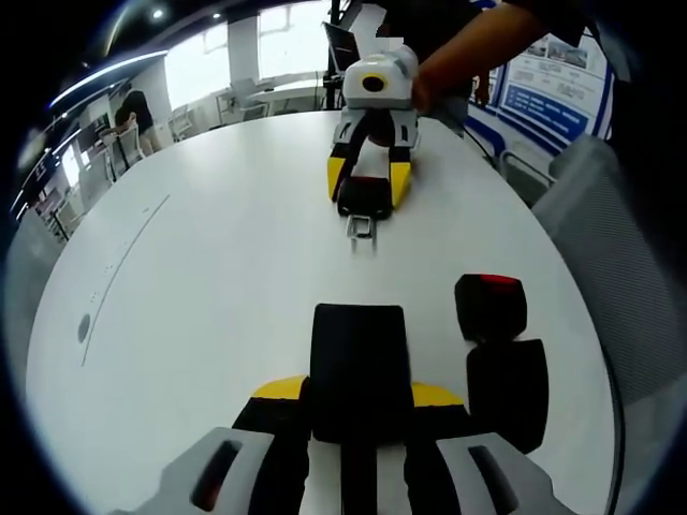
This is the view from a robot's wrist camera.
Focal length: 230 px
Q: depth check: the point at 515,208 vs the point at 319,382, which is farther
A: point at 515,208
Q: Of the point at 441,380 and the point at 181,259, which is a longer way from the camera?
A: point at 181,259
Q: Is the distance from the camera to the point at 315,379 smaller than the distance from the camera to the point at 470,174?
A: Yes
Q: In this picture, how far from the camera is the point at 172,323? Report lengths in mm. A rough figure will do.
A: 139
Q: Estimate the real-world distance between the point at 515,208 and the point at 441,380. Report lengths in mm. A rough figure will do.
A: 262
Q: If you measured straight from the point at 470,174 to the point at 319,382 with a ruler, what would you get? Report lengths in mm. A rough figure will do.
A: 347
